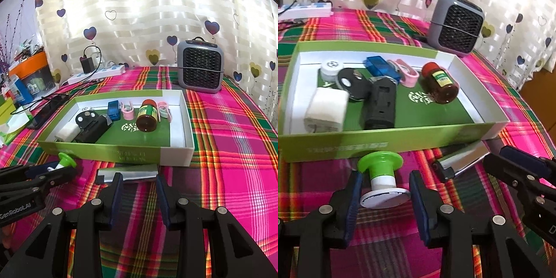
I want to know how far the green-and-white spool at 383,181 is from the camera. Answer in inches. 4.3 inches
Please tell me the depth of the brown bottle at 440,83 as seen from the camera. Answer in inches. 8.0 inches
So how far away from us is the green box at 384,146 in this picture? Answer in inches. 5.4 inches
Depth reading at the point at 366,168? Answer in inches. 4.8 inches
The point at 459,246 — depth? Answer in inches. 2.3 inches
